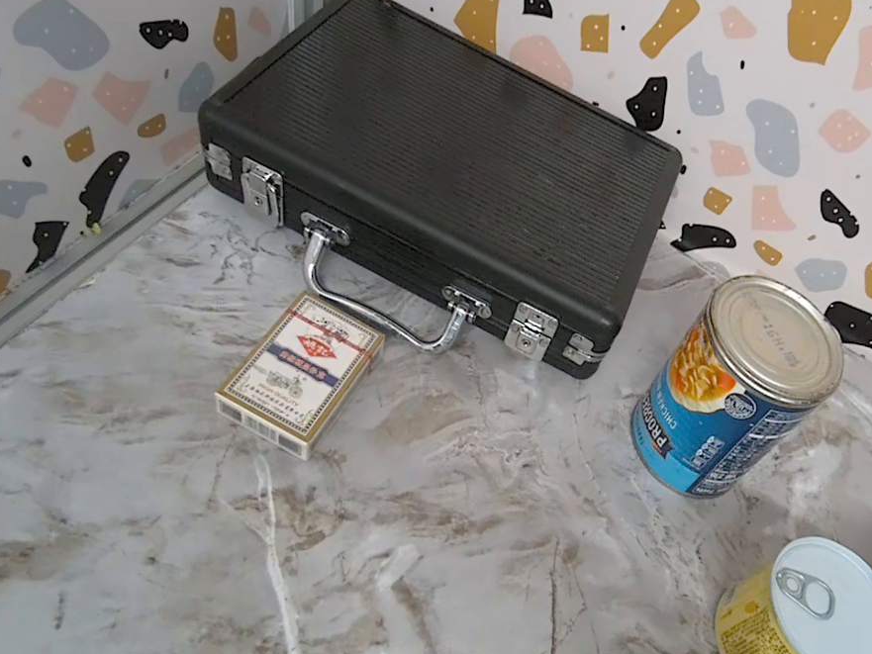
Would you mind estimating how wide the flat card packet at <301, 371> is? No need to be exact.
Answer:
59mm
Need the flat card packet at <301, 371>'s length. No need to be exact.
Answer:
It comes to about 88mm.
